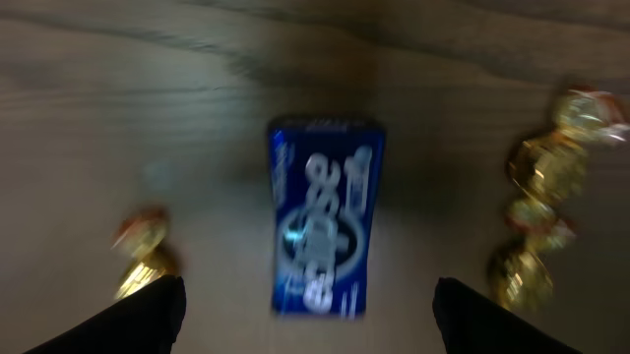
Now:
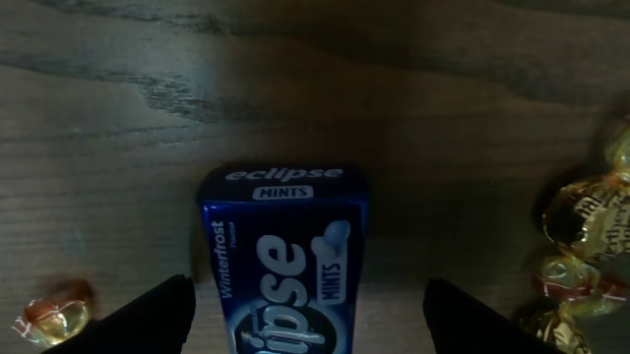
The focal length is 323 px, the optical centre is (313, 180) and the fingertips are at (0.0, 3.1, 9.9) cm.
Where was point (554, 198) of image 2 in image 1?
[519, 151]
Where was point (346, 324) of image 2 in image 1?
[364, 232]
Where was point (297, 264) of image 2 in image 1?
[334, 177]
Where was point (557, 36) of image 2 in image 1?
[518, 33]
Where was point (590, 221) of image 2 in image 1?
[545, 169]
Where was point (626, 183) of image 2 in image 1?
[568, 138]
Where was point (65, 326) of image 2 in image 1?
[151, 235]
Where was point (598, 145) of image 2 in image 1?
[549, 114]
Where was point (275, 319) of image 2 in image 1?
[314, 221]
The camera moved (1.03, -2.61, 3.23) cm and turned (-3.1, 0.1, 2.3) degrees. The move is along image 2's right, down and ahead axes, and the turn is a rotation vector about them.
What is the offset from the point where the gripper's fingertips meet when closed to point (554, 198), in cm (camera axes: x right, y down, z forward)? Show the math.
Same point in image 1: (519, 151)
Lens distortion: small
Without the rotation = (519, 151) rotated by (3.1, -0.1, -2.3) degrees = (518, 125)
Shift in y = 125 - 198 = -73 px
Pixels from centre = 125 - 180 = -55 px
Depth = (focal length * move down - pixels from centre * move ahead) / shift = (323 * (-2.61) - (-55) * 3.23) / (-73) = (-843.03 - (-177.65)) / (-73) = -665.38 / (-73) = 9.1 cm
Right of the camera = (x - centre x) * depth / focal length = (554 - 313) * 9.1 / 323 = 6.8 cm
Down from the camera = (y - centre y) * depth / focal length = (198 - 180) * 9.1 / 323 = 0.5 cm
From the fingertips = (right, down, depth) - fingertips = (6.8, 0.5, 9.1) - (0.0, 3.1, 9.9) = (6.8, -2.6, -0.8) cm
Is that point where the fingertips would close? no
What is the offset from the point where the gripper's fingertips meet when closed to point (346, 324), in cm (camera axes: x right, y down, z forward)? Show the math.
Same point in image 1: (364, 232)
Lens distortion: small
Without the rotation = (364, 232) rotated by (3.1, -0.1, -2.3) degrees = (365, 212)
Shift in y = 212 - 324 = -112 px
Pixels from centre = 212 - 180 = 32 px
Depth = (focal length * move down - pixels from centre * move ahead) / shift = (323 * (-2.61) - 32 * 3.23) / (-112) = (-843.03 - 103.36) / (-112) = -946.39 / (-112) = 8.4 cm
Right of the camera = (x - centre x) * depth / focal length = (346 - 313) * 8.4 / 323 = 0.9 cm
Down from the camera = (y - centre y) * depth / focal length = (324 - 180) * 8.4 / 323 = 3.7 cm
From the fingertips = (right, down, depth) - fingertips = (0.9, 3.7, 8.4) - (0.0, 3.1, 9.9) = (0.9, 0.6, -1.5) cm
Is that point where the fingertips would close? yes
